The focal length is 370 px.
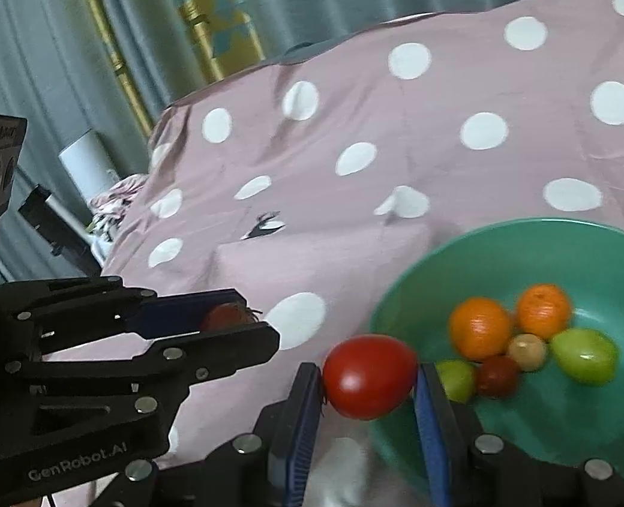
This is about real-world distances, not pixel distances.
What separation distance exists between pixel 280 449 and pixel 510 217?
351mm

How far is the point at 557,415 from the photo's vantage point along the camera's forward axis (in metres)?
0.180

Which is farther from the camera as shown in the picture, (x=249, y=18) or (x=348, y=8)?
(x=249, y=18)

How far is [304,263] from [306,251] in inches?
0.50

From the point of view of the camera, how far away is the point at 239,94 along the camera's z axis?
668 mm

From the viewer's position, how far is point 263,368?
32.3 cm

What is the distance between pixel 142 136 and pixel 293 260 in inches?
45.69

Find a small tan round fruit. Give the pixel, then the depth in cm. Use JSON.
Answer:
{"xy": [527, 352], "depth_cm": 20.5}

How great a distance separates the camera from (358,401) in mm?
105

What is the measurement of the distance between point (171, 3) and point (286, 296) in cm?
109.0

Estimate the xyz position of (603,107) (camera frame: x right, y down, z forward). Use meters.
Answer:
(0.382, -0.213, 0.357)

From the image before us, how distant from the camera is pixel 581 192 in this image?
325mm

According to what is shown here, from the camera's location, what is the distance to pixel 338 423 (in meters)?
0.233

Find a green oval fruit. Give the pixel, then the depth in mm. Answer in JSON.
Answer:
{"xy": [584, 355], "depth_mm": 177}

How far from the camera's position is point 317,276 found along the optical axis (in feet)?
1.272

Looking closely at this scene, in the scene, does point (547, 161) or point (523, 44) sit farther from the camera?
point (523, 44)

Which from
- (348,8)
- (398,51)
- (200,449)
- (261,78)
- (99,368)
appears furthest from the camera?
(348,8)

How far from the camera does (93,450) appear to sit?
0.075 metres

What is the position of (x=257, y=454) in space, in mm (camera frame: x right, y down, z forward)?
(-14, 45, 74)

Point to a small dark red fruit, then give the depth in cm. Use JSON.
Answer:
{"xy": [498, 376], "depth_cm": 20.0}
